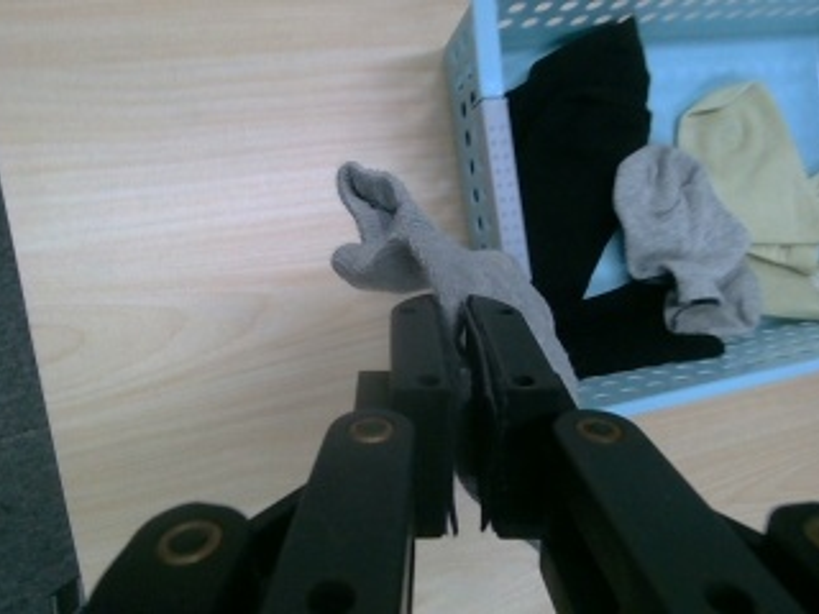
[request] What is the true length of the grey sock near (684,236), not its size in pixels? In inches, please. A rough figure will do.
[reply] About 5 inches.
[request] How far off is the grey sock near (684,236) from whoever took this picture? In inches, please. A rough figure will do.
[reply] About 13 inches.
